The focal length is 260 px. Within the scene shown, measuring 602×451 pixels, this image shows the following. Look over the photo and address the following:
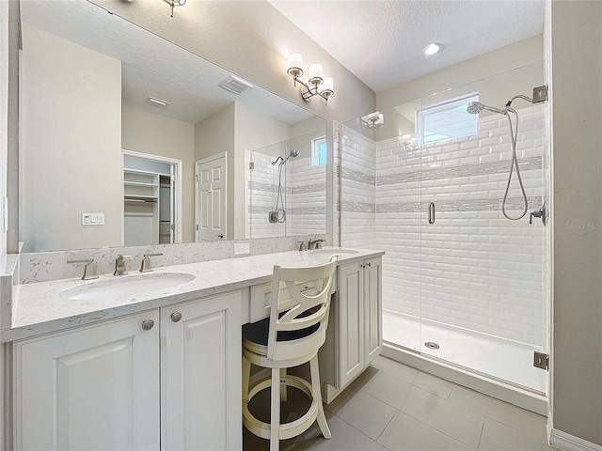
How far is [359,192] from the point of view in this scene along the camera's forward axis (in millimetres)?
2811

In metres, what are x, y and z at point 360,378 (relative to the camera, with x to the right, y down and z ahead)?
(0.44, 1.13, 1.92)

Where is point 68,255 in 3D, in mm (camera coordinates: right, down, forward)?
(-987, 126, 1102)

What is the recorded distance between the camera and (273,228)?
198cm

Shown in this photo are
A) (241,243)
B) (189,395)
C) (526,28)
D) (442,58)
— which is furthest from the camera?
(442,58)

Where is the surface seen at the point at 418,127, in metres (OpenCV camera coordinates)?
(1.21, -1.02, 2.69)

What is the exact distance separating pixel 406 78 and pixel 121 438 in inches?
136

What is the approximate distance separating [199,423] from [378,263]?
1.47 metres

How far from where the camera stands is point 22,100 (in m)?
1.01

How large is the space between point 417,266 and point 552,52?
1.97 metres

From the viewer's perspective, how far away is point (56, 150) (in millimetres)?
1082

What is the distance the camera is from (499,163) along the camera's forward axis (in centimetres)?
231

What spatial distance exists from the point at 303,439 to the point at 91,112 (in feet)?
6.24

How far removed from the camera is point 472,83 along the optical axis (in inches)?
91.6

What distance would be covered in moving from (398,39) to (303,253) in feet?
6.55

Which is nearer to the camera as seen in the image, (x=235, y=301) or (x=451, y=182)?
(x=235, y=301)

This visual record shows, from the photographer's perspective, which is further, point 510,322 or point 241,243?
point 510,322

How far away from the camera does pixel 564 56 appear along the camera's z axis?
4.17 feet

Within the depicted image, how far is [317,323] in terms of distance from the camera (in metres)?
1.37

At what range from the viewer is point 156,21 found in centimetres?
135

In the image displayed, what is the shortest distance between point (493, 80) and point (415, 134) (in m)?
0.73

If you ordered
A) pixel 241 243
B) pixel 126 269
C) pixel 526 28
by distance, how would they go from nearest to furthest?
pixel 126 269 < pixel 241 243 < pixel 526 28

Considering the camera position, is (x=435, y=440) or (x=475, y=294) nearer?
(x=435, y=440)
